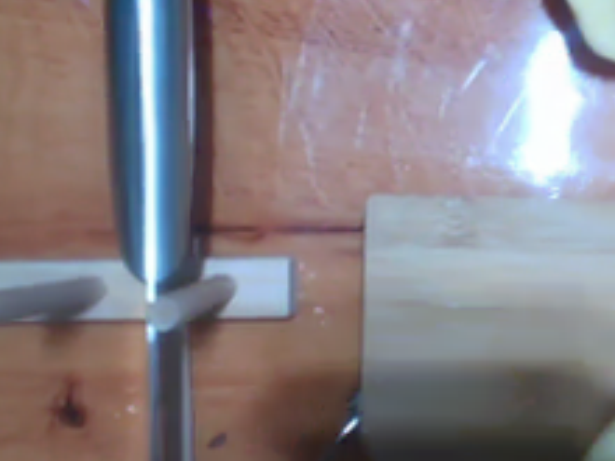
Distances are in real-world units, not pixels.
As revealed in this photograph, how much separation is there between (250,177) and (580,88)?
0.112m

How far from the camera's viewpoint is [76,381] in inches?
16.85

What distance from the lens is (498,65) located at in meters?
0.414

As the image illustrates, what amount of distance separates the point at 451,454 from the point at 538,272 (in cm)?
6.4

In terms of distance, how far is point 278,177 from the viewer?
42.1cm

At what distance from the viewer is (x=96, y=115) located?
428 millimetres

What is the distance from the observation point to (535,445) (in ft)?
1.295

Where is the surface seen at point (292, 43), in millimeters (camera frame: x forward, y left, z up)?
(421, 5, 62)

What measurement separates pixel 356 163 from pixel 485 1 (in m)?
0.067

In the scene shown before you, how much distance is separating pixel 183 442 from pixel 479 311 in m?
0.109

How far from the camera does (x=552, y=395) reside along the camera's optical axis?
15.52 inches

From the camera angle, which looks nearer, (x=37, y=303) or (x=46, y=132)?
(x=37, y=303)

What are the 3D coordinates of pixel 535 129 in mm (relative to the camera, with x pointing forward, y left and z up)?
(412, -75, 33)

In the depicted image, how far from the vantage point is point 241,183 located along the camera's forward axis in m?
0.422

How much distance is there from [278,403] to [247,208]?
6.6 centimetres

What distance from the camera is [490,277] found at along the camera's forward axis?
396mm

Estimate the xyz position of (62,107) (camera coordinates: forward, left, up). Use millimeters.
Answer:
(429, 81, 41)

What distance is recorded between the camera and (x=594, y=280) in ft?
1.289

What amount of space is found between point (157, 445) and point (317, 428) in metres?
0.054

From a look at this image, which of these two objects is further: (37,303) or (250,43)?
(250,43)

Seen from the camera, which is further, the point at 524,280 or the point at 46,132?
the point at 46,132
